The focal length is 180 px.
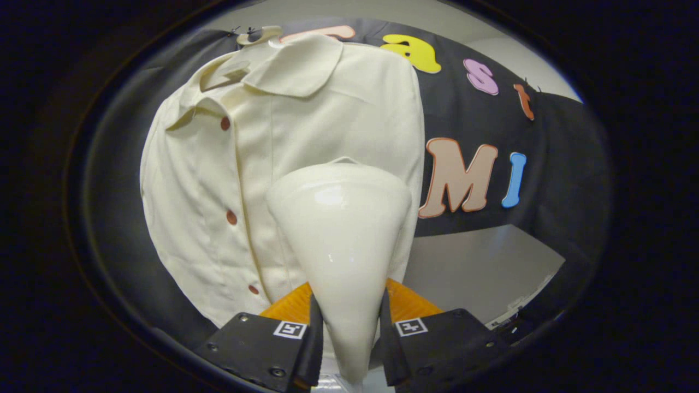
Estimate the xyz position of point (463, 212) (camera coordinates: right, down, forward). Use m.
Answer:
(0.402, 0.048, 0.558)

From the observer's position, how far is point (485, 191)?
0.539 metres

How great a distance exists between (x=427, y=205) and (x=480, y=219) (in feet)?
0.928

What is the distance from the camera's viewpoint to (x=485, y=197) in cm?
54.7

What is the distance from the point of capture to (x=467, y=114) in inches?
17.61

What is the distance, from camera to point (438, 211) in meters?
0.550

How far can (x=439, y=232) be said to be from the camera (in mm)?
576

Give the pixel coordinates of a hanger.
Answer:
[256, 35]

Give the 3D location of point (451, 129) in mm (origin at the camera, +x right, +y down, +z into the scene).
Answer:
(316, -265, 463)

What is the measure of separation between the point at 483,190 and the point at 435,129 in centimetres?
32.3

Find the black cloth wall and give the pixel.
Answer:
(546, 164)

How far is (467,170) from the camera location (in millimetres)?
509

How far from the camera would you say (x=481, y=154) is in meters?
0.493

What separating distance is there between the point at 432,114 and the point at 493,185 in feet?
1.321

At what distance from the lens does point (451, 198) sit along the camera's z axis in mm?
538

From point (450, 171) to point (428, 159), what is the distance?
0.093m
